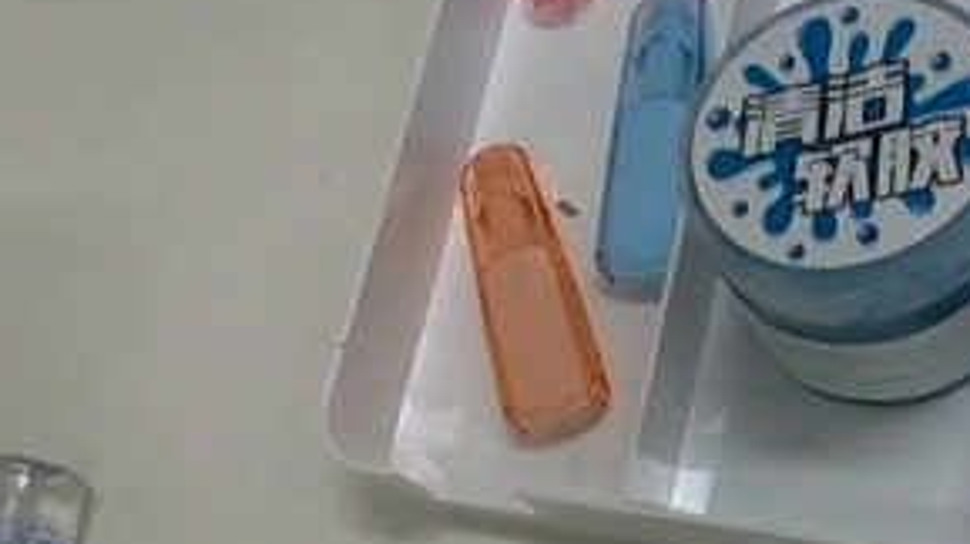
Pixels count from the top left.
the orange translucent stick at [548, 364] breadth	25 mm
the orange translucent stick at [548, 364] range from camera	333 mm
